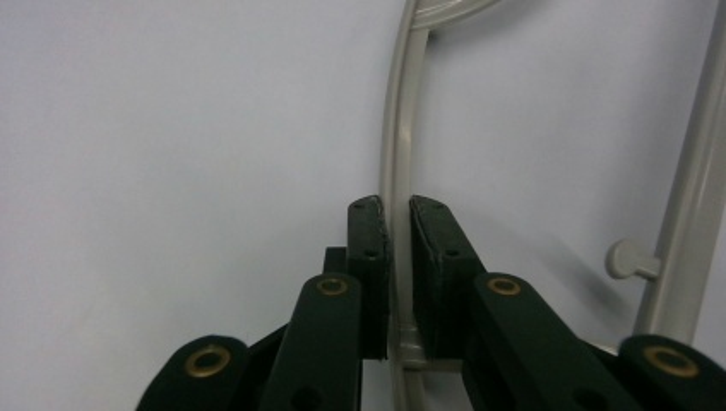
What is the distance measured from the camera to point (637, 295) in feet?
0.285

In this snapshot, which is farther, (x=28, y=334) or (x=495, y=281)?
(x=28, y=334)

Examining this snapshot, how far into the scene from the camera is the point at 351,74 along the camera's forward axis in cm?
13.0

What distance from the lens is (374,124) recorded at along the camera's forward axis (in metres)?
0.111

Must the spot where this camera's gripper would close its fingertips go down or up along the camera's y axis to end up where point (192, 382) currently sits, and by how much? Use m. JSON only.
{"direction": "down", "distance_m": 0.017}

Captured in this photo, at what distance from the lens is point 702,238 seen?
86mm

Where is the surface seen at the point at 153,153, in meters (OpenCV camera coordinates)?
(-0.072, -0.019, 0.128)

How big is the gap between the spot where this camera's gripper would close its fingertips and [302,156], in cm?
3.9

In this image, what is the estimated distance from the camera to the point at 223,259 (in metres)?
0.114

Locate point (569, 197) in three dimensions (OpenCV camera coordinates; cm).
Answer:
(5.4, -0.2, 9.5)

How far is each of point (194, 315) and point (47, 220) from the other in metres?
0.065

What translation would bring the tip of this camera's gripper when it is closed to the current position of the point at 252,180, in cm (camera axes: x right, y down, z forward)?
(-4.5, -1.7, 0.9)

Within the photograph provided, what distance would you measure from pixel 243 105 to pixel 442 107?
0.228 ft

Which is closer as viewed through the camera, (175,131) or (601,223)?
(601,223)

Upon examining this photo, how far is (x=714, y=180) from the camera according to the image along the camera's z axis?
89 mm

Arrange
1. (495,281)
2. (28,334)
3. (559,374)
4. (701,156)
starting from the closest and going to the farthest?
1. (559,374)
2. (495,281)
3. (701,156)
4. (28,334)

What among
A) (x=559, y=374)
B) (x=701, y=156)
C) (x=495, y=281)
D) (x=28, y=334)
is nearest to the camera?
(x=559, y=374)

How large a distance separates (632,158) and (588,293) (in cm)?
3.8

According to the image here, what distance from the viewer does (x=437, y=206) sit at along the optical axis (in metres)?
0.091

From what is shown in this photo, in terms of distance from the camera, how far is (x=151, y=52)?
142 millimetres

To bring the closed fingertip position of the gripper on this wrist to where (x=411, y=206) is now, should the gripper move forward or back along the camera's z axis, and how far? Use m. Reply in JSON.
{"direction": "back", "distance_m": 0.019}

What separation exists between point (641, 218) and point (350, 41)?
4.15 inches

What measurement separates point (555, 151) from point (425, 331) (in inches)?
2.33

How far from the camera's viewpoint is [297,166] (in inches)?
4.77

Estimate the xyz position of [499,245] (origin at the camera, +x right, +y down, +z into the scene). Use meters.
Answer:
(0.035, 0.010, 0.093)

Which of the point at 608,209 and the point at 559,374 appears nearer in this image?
the point at 559,374

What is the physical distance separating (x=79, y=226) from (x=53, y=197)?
0.054 feet
